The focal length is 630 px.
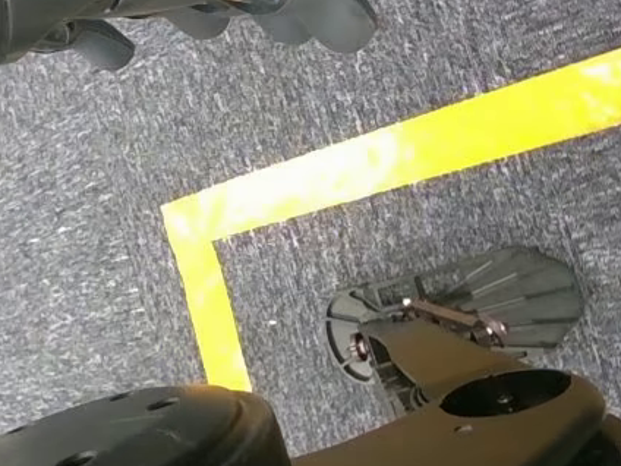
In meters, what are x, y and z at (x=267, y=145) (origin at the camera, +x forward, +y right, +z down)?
(0.665, -0.047, -0.092)

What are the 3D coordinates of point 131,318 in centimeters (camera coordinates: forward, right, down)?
(77.1, -22.6, 10.8)

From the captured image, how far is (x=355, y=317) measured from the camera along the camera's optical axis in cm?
64.1

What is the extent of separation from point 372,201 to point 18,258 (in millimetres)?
511

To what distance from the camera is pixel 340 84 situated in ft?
2.067

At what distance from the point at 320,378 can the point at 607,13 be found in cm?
42.2

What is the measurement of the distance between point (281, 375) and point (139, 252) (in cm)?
22.8

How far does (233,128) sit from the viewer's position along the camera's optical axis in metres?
0.679

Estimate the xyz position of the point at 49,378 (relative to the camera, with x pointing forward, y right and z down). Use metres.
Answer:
(0.836, -0.362, 0.203)

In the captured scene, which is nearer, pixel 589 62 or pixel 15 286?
pixel 589 62

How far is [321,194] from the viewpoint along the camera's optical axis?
64.7 centimetres

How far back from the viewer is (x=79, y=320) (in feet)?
2.627

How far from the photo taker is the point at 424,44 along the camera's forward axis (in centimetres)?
60.1

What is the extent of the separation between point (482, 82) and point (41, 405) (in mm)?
702

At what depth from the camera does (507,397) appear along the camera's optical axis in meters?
0.255

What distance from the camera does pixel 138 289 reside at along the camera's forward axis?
759 mm

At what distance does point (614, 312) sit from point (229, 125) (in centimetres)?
40.1

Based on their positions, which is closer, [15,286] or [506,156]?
[506,156]

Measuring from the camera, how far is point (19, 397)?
0.866m

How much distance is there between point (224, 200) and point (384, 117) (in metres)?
0.194
